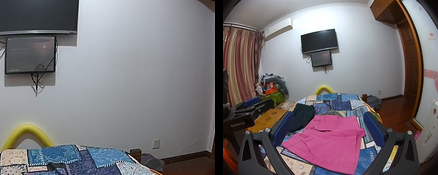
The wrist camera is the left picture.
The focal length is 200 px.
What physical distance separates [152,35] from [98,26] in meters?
0.548

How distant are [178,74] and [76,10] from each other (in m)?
1.205

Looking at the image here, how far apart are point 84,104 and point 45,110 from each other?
331 mm

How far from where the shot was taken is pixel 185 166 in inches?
78.97

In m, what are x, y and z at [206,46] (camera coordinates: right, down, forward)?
(1.170, -0.548, 2.185)

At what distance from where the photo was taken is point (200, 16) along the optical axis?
2124mm

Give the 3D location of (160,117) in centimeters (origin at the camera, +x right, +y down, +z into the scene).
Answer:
(55.0, 29.6, 200.2)

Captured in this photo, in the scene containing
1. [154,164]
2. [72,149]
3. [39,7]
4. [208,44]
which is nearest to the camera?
[72,149]

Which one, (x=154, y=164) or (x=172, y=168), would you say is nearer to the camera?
(x=154, y=164)

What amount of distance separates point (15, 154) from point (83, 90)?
93.2cm

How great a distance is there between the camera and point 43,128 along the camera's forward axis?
1.583 m

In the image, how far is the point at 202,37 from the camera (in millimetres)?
2150

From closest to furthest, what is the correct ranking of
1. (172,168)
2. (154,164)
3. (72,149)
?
(72,149) → (154,164) → (172,168)

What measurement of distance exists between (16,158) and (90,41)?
3.813 feet

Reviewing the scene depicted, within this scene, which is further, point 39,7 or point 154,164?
point 154,164

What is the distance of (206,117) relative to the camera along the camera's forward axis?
89.18 inches

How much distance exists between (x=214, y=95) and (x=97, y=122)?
1527mm

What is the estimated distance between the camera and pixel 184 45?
6.731ft

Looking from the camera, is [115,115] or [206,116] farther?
[206,116]

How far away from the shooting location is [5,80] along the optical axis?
4.779 ft

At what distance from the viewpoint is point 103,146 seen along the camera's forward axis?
1.784 metres

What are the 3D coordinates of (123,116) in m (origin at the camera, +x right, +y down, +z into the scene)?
(0.147, 0.264, 1.840)

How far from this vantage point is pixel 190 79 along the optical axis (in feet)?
6.939
